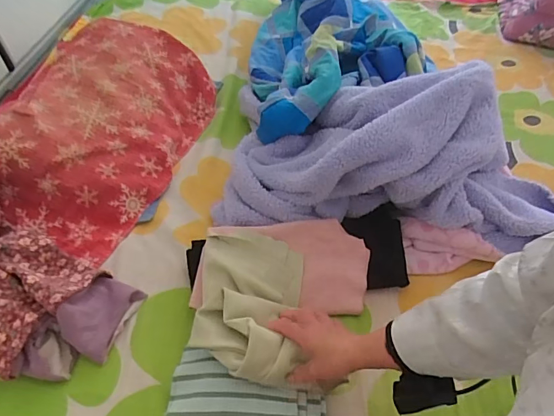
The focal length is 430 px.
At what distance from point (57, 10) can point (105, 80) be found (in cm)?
98.2

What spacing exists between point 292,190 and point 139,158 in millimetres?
305

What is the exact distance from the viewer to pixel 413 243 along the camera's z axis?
2.463 ft

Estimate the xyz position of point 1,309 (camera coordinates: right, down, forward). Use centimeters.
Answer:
(-35.5, 13.1, 57.5)

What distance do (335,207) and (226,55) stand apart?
2.182ft

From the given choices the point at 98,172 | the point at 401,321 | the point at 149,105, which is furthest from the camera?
the point at 149,105

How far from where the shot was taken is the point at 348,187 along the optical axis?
2.245ft

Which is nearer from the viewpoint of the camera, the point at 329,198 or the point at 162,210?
the point at 329,198

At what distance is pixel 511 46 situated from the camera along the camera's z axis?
4.318 ft

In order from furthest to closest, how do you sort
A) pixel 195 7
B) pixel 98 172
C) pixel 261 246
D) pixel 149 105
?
pixel 195 7 > pixel 149 105 > pixel 98 172 > pixel 261 246

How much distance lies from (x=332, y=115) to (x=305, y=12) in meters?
0.497

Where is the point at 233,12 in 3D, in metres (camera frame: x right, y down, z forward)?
(-0.128, -0.580, 1.287)

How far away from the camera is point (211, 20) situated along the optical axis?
125.8 cm

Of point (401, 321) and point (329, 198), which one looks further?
point (329, 198)

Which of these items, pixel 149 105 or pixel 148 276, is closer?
pixel 148 276

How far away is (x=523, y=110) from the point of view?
1093 millimetres

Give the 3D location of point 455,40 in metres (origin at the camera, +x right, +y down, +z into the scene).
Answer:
(0.565, -0.531, 1.335)

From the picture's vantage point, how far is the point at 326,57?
2.553ft

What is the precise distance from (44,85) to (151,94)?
0.202 metres

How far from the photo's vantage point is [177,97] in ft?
3.082

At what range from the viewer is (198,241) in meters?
0.728

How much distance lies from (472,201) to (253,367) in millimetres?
450

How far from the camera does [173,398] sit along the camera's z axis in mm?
563
